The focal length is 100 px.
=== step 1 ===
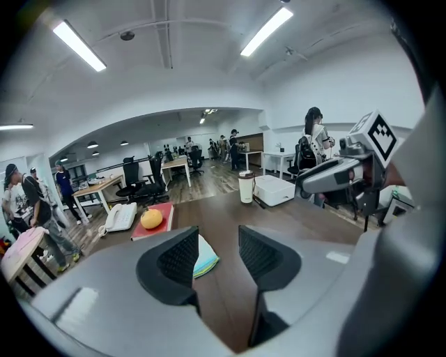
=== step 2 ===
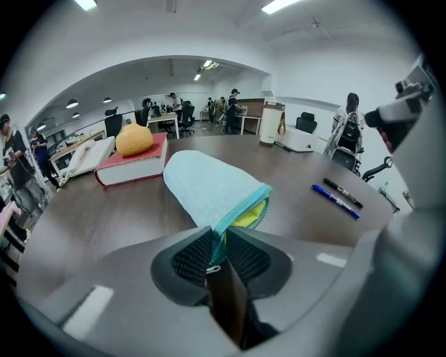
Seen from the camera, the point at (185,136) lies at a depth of 334.3 centimeters.
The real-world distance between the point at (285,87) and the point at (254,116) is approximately 141.1 centimeters.
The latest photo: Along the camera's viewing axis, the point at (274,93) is 238.1 centimeters out.
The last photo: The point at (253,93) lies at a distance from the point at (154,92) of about 451.5 centimeters.
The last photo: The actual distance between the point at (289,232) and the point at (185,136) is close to 374.5 centimeters.
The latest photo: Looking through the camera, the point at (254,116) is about 330.6 centimeters away.
